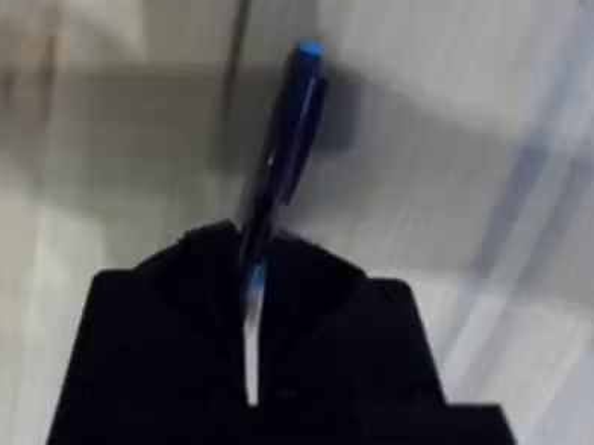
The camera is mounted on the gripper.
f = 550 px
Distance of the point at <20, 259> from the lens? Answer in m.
0.204 meters.
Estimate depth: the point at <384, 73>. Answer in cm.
19.2 centimeters.
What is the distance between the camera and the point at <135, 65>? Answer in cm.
17.9 centimeters.
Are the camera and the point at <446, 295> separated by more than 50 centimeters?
No.
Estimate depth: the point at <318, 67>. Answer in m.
0.184 meters.
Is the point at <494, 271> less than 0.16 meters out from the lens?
No.
